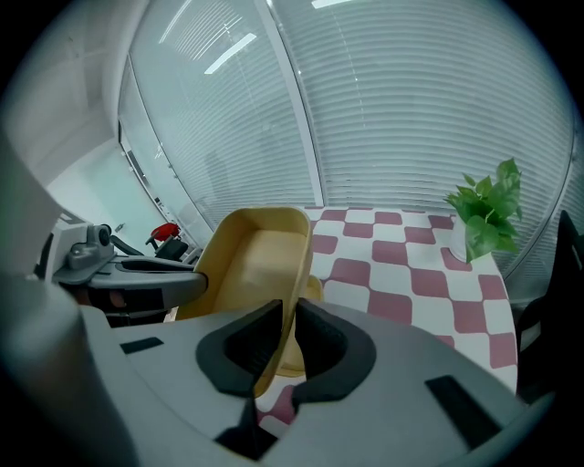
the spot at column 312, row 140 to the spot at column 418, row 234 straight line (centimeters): 41
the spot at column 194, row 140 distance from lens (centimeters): 58
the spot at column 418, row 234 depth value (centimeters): 29
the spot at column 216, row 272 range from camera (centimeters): 15
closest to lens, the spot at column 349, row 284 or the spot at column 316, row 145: spot at column 349, row 284
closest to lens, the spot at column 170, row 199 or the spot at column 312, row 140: spot at column 312, row 140
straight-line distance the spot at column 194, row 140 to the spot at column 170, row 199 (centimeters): 108
